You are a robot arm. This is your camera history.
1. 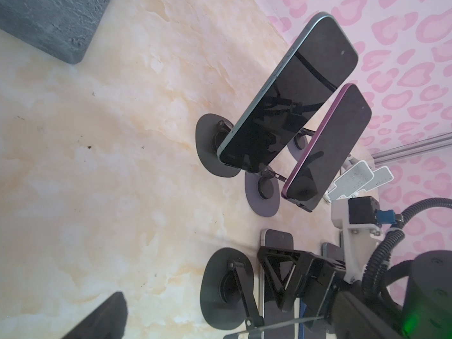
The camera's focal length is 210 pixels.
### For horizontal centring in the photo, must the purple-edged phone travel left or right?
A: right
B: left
B: left

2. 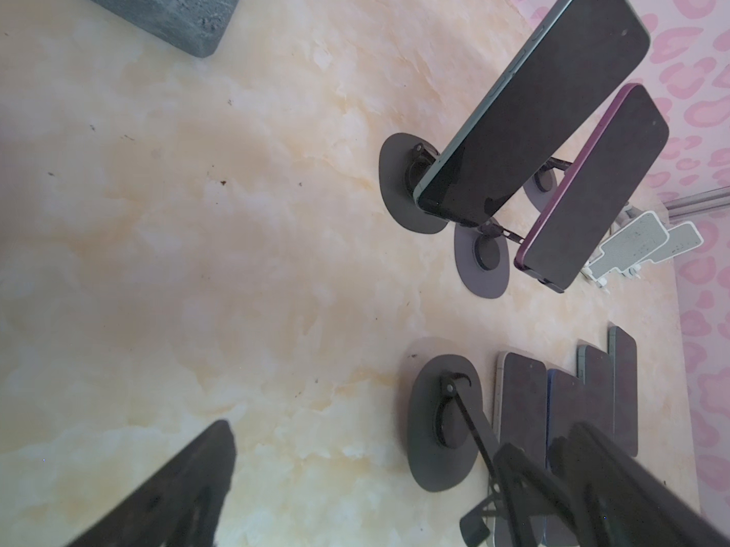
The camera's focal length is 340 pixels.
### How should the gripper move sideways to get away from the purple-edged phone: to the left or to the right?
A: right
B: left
B: left

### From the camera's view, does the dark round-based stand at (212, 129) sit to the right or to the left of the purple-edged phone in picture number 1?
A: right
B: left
B: left

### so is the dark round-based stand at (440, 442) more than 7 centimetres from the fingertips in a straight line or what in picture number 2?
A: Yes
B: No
A: Yes

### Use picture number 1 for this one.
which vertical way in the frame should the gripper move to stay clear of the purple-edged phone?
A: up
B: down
B: down

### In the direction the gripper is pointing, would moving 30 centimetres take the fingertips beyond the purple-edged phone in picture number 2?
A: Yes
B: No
A: Yes

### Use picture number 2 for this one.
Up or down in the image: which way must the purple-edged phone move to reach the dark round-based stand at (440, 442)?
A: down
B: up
A: down

